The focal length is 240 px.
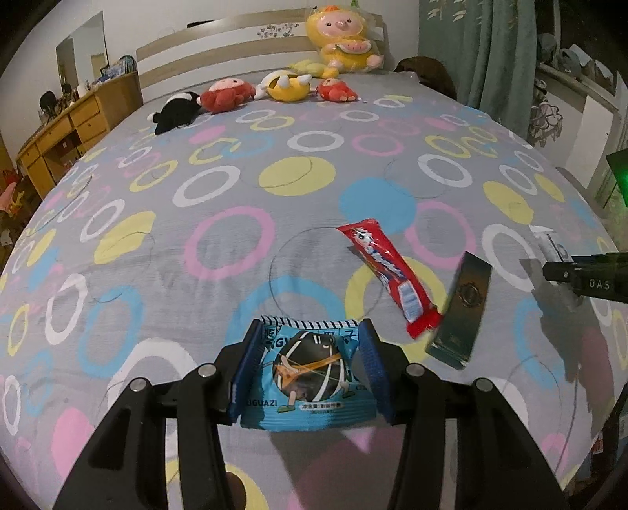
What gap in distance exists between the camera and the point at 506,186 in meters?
0.32

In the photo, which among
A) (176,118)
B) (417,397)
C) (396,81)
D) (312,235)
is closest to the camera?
(417,397)

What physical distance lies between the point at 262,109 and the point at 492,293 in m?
0.69

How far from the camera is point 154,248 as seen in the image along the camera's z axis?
243 mm

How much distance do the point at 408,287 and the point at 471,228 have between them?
16.0 centimetres

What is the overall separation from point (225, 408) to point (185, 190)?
1.120 feet

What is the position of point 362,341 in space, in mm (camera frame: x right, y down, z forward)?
(23, 35, 105)

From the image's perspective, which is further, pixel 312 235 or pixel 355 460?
pixel 312 235

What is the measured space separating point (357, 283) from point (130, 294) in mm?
232

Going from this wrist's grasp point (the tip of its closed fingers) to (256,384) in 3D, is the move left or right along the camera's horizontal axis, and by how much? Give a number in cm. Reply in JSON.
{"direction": "left", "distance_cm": 2.1}

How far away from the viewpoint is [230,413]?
0.06 meters

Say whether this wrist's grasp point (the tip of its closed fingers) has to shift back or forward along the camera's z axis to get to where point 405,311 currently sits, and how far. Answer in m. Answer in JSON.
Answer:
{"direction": "forward", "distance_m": 0.051}

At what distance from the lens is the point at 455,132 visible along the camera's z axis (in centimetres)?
47.5

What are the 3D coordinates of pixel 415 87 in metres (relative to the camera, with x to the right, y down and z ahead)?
(0.518, -0.881, 0.877)

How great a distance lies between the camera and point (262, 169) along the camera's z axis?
1.110 ft

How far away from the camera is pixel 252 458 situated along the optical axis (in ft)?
0.39

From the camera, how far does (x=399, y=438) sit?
0.13 metres

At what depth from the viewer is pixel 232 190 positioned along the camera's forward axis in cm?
30.6

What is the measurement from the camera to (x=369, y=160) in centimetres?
35.0

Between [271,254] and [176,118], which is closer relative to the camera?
[271,254]

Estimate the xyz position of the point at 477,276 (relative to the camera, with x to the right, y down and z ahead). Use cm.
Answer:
(15.8, 1.1, 19.1)

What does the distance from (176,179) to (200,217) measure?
0.14 m

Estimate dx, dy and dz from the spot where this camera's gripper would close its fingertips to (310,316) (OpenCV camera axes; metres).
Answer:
(-0.001, 0.007, 0.059)

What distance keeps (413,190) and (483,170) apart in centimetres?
21.9

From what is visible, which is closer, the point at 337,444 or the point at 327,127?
the point at 337,444

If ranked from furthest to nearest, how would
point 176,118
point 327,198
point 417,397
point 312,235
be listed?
point 176,118 → point 327,198 → point 312,235 → point 417,397

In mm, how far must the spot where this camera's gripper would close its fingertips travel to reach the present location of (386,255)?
93
